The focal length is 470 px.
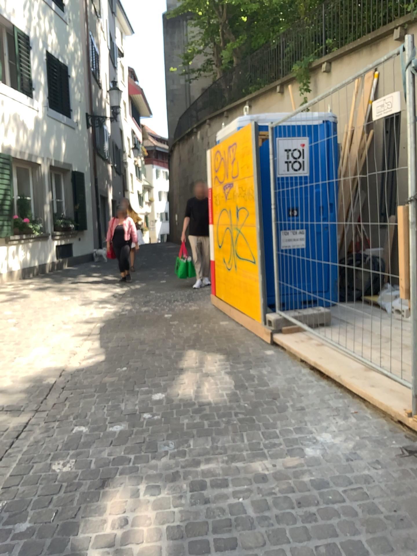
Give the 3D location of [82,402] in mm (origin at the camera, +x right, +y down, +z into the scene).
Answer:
(-915, 905, 3383)

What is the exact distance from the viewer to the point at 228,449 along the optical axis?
259 centimetres

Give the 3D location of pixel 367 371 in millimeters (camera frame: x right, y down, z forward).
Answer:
(1079, 650, 3209)

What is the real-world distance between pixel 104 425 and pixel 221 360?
55.6 inches

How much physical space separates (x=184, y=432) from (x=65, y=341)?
101 inches

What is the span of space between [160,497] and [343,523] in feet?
2.69

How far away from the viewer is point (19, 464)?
256 centimetres

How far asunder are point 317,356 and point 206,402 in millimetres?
1029

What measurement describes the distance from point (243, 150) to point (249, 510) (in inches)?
140

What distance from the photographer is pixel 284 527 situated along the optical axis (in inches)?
76.1

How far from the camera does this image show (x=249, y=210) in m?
4.88

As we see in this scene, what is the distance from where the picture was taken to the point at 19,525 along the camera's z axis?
2061 millimetres

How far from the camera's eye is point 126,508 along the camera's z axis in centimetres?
212

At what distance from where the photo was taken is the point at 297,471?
7.66 ft

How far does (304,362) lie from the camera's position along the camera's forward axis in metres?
3.91

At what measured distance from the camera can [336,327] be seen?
4.35 metres

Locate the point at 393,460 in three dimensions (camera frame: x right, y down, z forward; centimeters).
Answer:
(94, 94, 240)
